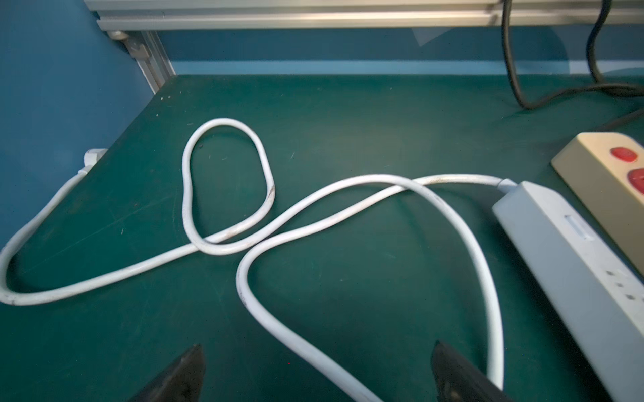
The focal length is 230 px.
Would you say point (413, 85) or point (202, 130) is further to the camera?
point (413, 85)

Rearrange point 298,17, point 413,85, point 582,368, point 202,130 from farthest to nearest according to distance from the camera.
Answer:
point 413,85 > point 298,17 > point 202,130 > point 582,368

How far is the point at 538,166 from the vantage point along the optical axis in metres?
0.21

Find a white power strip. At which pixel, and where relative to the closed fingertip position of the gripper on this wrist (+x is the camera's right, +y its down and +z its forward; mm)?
[575, 264], offset (138, -28, 25)

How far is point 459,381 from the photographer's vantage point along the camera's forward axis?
2.88 inches

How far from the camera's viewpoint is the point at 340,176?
0.707 feet

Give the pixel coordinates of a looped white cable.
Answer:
(349, 185)

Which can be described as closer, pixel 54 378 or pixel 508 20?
pixel 54 378

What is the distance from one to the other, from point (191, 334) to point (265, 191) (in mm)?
116

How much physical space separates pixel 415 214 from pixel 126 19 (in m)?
0.42

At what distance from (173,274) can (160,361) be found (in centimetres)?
5.4

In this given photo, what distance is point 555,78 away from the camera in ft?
0.99

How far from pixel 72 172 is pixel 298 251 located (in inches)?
11.51

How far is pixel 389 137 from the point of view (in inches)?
9.70

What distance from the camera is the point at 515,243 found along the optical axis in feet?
0.49

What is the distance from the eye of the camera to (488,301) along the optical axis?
0.13m

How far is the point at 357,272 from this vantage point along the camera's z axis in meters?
0.16

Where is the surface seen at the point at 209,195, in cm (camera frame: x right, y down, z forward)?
(-10.0, -2.0, 20.9)

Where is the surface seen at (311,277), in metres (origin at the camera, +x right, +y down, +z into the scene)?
(-0.005, 0.039, 0.159)
